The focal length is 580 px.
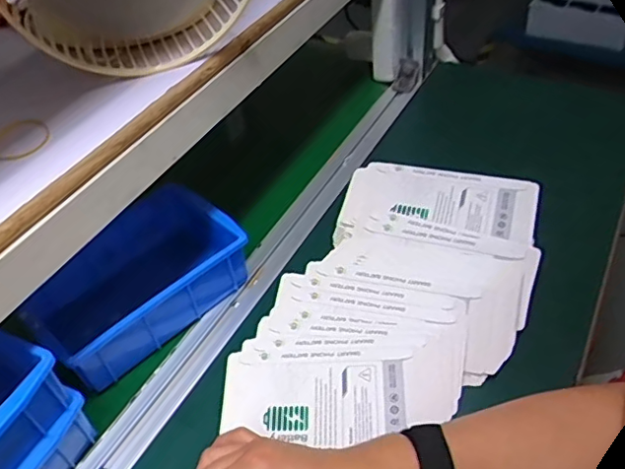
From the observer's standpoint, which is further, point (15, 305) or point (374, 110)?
point (374, 110)

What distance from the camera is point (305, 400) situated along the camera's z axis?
1.585ft

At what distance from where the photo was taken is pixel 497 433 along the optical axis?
400mm

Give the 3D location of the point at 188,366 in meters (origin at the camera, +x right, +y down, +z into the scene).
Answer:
(-0.114, 0.121, 0.528)

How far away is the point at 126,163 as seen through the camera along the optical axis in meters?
0.424

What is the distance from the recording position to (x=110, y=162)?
1.343 ft

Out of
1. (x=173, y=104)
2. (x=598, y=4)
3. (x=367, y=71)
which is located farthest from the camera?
(x=598, y=4)

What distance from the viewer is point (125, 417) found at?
1.653ft

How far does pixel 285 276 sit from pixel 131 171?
7.42 inches

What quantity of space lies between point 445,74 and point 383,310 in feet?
1.594

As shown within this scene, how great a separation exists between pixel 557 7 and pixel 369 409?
1737mm

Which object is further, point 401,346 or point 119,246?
point 119,246

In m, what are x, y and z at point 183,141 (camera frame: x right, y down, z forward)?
(-0.105, -0.076, 0.469)

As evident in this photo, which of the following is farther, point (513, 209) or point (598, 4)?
point (598, 4)

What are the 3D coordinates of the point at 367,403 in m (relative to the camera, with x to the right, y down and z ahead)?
(0.045, 0.140, 0.476)

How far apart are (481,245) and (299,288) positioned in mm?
175

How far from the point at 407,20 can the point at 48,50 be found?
508mm

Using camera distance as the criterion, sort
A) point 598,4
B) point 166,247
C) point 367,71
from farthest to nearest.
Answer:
point 598,4
point 367,71
point 166,247

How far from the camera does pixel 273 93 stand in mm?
987

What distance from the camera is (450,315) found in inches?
19.98

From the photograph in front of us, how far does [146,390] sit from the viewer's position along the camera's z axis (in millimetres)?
519

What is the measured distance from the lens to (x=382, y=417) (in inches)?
18.51

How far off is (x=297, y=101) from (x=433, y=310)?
0.566 meters
